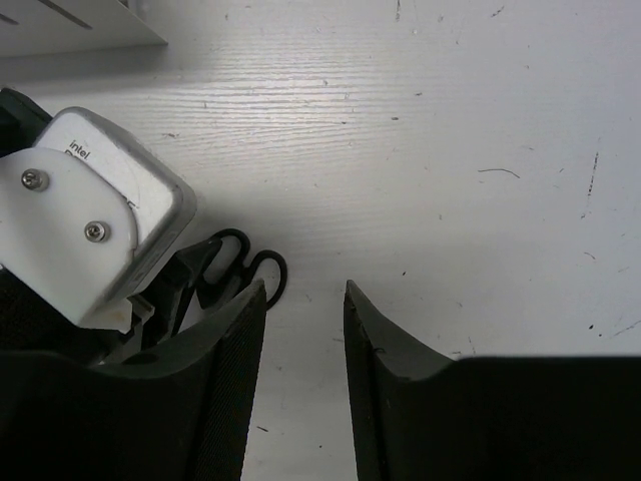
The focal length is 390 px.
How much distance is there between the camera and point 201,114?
0.262 metres

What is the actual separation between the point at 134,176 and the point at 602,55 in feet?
0.984

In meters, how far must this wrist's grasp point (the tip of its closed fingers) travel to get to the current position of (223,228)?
0.142

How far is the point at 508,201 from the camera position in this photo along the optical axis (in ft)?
0.889

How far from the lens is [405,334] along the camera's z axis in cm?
9.4

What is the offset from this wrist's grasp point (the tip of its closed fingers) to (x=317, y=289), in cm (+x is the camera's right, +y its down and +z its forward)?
(0.4, 1.4, 13.2)

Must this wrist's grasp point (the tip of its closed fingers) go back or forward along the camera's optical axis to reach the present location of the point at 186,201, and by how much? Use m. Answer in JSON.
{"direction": "back", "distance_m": 0.040}

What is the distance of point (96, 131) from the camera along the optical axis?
0.317ft

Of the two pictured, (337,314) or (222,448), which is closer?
(222,448)

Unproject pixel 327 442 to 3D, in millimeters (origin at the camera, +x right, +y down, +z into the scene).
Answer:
(5, 152, 303)

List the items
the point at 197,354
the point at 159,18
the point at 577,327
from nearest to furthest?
the point at 197,354 < the point at 159,18 < the point at 577,327

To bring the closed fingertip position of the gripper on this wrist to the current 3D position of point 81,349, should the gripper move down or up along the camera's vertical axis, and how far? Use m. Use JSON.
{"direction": "down", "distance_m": 0.024}

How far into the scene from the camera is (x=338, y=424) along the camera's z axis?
300 millimetres

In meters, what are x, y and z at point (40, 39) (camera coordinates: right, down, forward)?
(-0.167, -0.123, 0.231)

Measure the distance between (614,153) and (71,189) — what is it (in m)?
0.317

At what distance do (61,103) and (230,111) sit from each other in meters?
0.114

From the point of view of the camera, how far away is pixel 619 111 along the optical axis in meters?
0.261

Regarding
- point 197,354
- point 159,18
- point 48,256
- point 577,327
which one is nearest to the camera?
point 197,354

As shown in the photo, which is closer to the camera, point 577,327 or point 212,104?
point 212,104

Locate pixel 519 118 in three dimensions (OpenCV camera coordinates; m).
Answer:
(0.134, -0.086, 0.262)

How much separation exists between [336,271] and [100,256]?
0.627 feet

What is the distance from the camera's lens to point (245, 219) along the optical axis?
27.3 centimetres

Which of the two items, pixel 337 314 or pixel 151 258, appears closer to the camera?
pixel 151 258

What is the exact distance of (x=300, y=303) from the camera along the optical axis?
28.3 cm

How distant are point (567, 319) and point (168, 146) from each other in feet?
1.016

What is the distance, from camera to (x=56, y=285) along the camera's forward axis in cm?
10.2

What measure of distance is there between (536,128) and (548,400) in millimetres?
280
